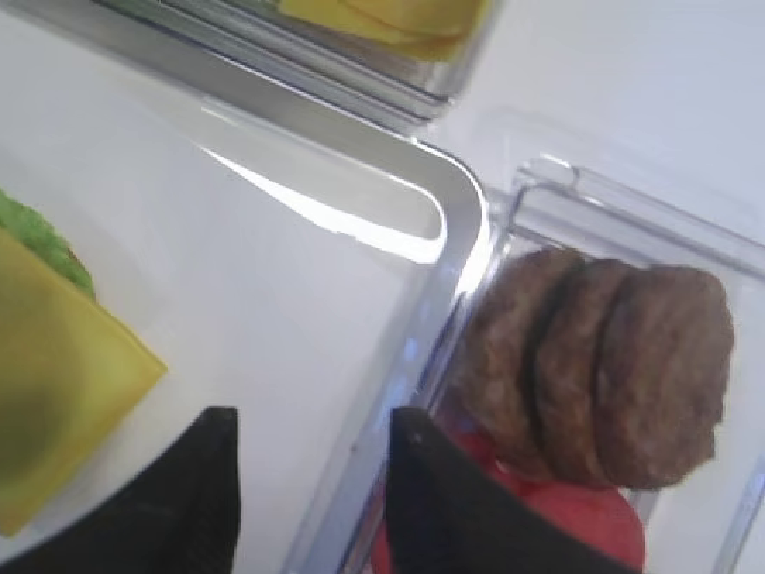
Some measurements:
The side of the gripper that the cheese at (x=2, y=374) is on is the left.
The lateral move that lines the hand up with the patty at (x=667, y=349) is 5 in to the right.
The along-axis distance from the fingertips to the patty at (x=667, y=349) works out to 5 in.
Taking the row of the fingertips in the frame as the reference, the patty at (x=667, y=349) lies above it.
